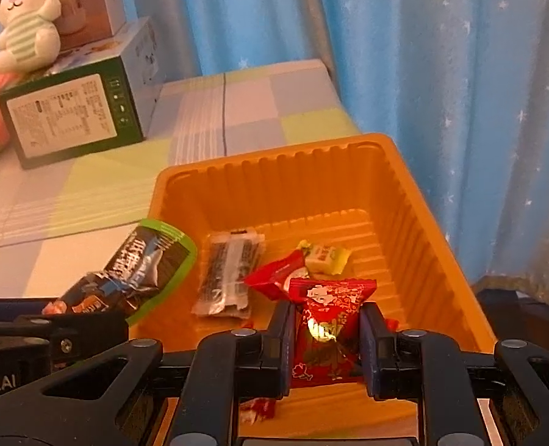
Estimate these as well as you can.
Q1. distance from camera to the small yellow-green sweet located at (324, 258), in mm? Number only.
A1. 360

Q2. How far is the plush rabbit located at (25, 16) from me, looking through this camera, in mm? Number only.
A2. 515

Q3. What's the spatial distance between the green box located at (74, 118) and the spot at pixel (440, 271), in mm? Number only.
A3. 511

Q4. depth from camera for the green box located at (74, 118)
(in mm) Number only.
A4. 570

